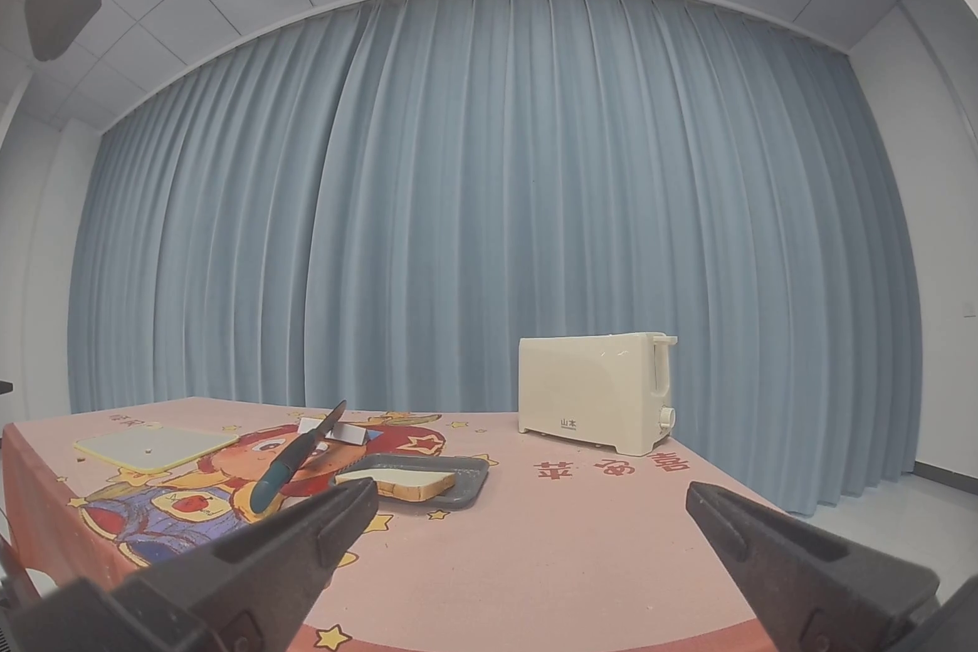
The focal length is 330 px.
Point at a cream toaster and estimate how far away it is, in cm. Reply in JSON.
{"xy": [599, 391], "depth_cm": 42.9}
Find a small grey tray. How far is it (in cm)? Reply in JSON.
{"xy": [469, 471], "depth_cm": 35.3}
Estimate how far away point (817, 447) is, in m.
1.147
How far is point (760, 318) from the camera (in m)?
1.169
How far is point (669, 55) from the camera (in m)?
1.212
